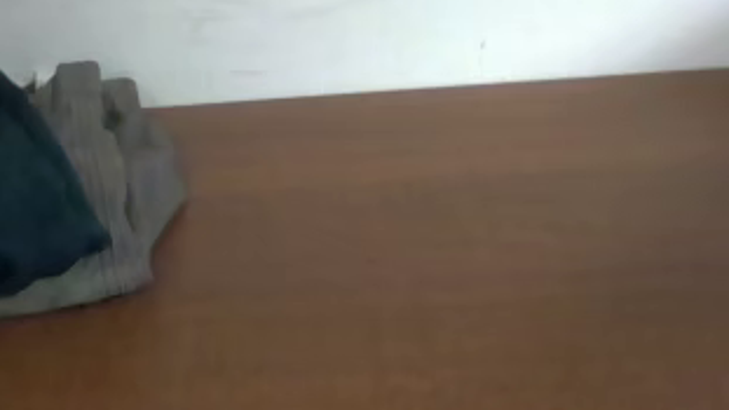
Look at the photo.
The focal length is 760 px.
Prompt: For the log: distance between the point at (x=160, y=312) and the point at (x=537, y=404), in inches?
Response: Estimated: 7.5 inches.

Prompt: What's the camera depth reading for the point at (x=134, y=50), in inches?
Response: About 23.2 inches from the camera.

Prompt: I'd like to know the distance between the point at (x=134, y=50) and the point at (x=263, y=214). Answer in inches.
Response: About 8.4 inches.

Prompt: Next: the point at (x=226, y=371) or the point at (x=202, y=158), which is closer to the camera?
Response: Pretty sure it's the point at (x=226, y=371).

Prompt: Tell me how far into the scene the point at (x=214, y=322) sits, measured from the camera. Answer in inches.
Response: That's 15.1 inches.

